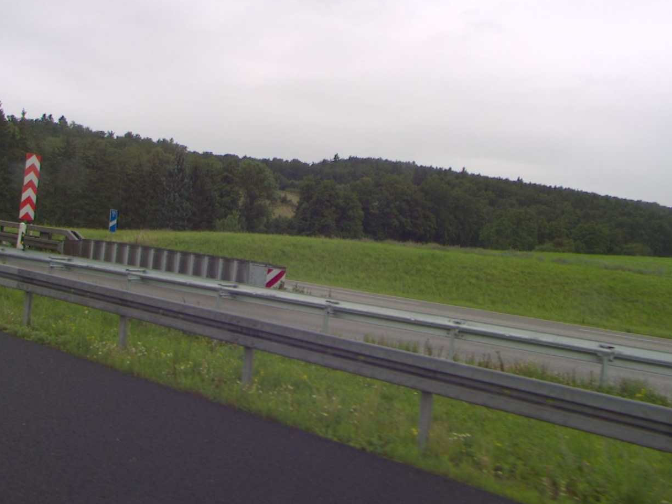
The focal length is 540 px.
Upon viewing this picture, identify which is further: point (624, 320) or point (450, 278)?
point (450, 278)

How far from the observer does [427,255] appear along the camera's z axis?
113 ft

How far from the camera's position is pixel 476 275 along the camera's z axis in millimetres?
31412

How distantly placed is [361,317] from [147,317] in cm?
374

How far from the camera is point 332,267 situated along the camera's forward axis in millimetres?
33350

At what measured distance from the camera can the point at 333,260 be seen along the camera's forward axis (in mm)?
34249

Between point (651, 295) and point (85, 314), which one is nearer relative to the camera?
point (85, 314)

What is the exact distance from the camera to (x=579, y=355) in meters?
8.02

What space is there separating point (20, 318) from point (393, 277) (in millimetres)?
25135

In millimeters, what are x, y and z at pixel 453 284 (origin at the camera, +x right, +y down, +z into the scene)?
(6398, 1696, 30599)

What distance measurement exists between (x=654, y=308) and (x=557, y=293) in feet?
13.9

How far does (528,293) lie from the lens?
96.3 feet

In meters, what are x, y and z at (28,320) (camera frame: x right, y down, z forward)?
(-4.44, 0.95, 7.52)

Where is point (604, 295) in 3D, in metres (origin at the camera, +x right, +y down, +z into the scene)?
(13.53, 2.12, 28.78)

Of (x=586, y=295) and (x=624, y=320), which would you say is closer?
(x=624, y=320)

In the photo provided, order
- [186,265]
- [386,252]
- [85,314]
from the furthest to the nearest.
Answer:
1. [386,252]
2. [186,265]
3. [85,314]

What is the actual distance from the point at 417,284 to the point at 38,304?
23610mm

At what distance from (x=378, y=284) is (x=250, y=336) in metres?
25.2

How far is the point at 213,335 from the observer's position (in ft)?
19.5

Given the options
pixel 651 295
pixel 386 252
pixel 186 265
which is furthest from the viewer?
pixel 386 252

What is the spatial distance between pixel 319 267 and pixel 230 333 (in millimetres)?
27413

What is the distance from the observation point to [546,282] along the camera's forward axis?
3058 centimetres

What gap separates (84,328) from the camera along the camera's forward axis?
723 centimetres
